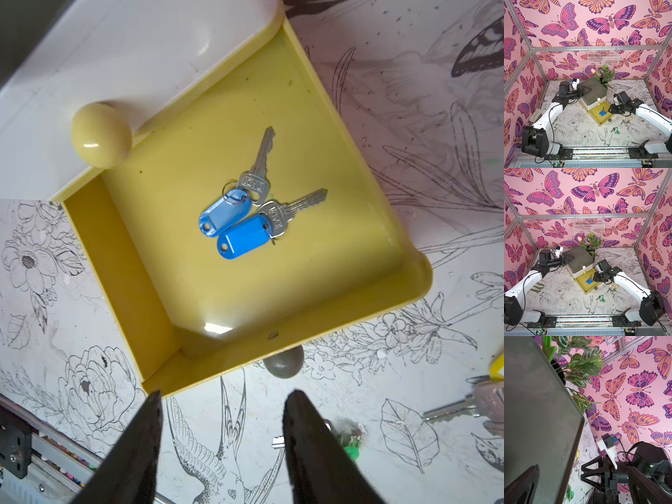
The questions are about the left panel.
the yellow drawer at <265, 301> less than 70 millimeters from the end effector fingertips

No

